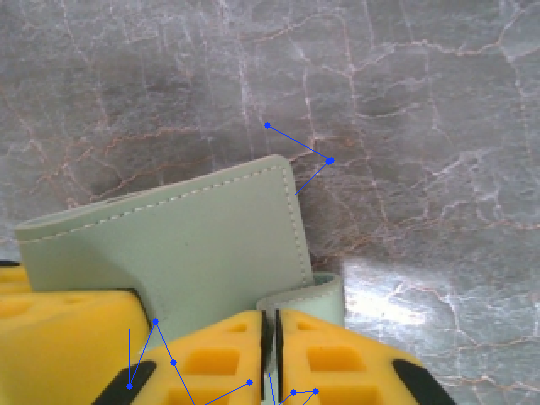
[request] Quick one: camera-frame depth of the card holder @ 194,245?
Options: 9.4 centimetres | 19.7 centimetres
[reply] 9.4 centimetres
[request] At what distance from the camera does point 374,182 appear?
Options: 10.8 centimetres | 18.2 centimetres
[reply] 10.8 centimetres
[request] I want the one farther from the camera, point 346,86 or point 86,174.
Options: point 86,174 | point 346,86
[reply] point 86,174
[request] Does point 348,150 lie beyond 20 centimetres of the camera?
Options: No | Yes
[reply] No
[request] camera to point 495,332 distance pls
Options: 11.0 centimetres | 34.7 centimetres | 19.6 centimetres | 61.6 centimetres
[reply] 11.0 centimetres
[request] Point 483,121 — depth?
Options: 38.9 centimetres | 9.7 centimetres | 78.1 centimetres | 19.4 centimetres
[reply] 9.7 centimetres
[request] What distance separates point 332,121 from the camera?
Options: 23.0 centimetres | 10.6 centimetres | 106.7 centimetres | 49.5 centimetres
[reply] 10.6 centimetres
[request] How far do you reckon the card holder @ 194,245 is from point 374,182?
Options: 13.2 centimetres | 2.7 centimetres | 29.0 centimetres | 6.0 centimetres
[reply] 6.0 centimetres
